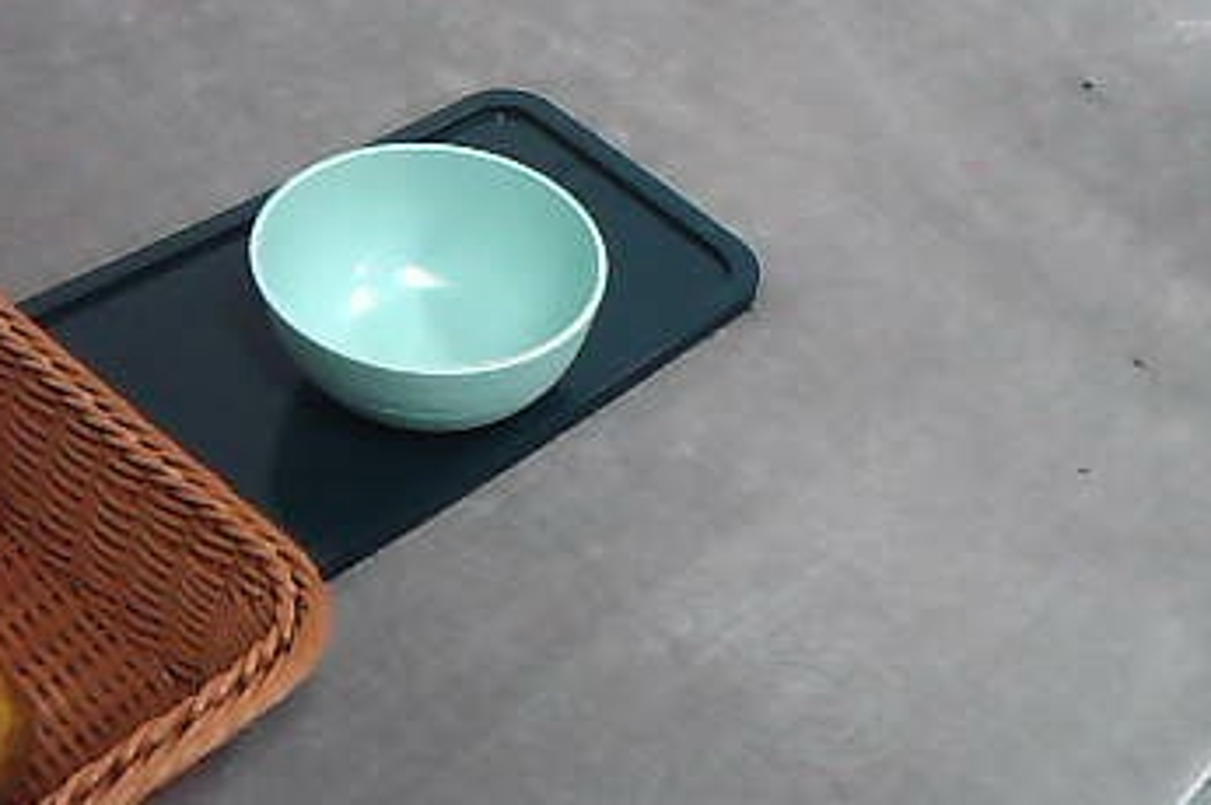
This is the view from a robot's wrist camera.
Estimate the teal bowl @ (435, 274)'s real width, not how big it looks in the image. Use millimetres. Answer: 118 mm
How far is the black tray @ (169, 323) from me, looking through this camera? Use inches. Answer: 23.0 in
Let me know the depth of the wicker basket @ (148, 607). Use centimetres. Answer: 48.0 cm
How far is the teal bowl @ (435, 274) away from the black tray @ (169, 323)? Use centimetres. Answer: 9.8 cm
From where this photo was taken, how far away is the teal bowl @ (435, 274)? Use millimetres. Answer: 607 mm
